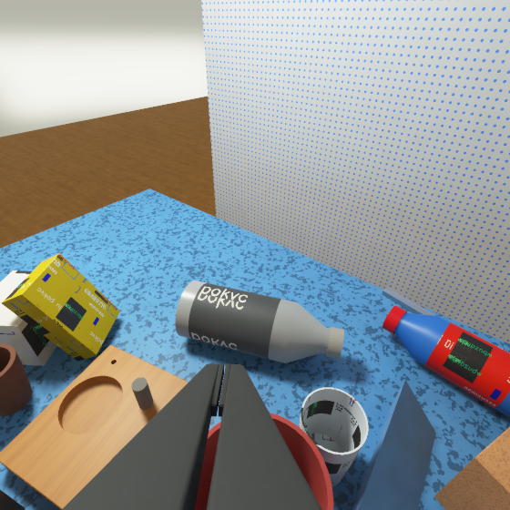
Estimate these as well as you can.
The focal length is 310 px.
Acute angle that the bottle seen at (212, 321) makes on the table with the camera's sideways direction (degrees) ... 16
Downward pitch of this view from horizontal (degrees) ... 37
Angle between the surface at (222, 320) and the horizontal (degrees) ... 47
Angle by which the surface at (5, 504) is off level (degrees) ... 90
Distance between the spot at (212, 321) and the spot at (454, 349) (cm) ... 23.5
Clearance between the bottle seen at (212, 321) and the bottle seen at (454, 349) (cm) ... 5.4
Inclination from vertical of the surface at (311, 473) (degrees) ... 0
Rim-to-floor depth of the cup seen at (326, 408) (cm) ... 6.8
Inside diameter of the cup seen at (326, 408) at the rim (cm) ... 4.4
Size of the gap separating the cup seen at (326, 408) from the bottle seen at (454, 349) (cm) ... 11.8
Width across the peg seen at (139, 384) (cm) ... 1.2
